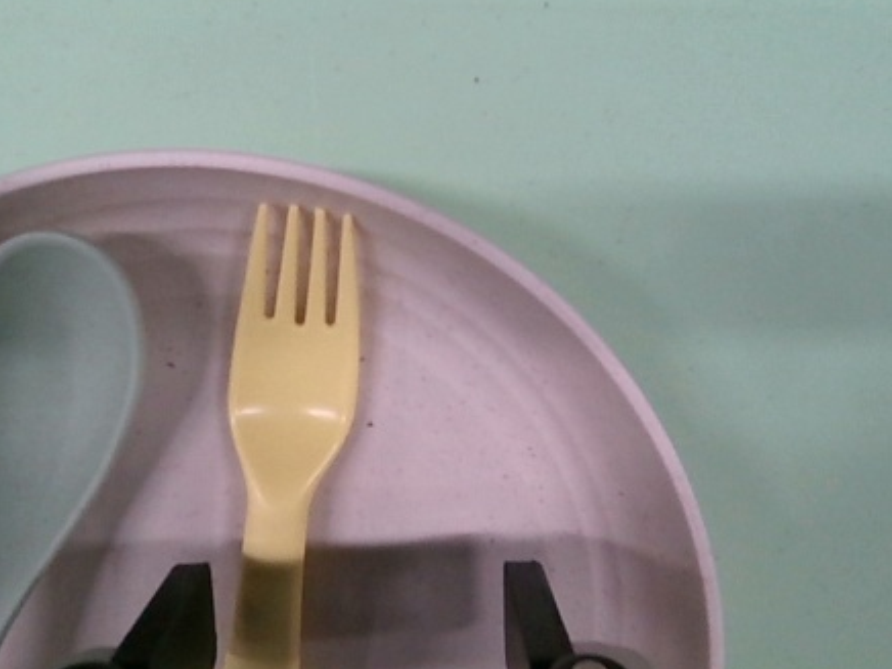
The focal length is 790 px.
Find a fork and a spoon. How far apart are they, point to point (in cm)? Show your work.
Fork: pixel (293, 377), depth ≈ 15.4 cm
Spoon: pixel (48, 320), depth ≈ 14.9 cm
Gap in the image plane ≈ 4.7 cm
Depth gap = 15.4 - 14.9 = 0.5 cm
Straight-line distance = √(gap in the image plane² + depth gap²) = √(4.7² + 0.5²) = 4.7 cm
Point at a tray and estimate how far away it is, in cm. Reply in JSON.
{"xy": [762, 140], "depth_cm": 16.6}
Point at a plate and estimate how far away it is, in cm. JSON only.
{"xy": [508, 442], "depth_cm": 16.7}
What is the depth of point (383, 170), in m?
0.165
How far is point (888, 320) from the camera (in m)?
0.171
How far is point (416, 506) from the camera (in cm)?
16.9
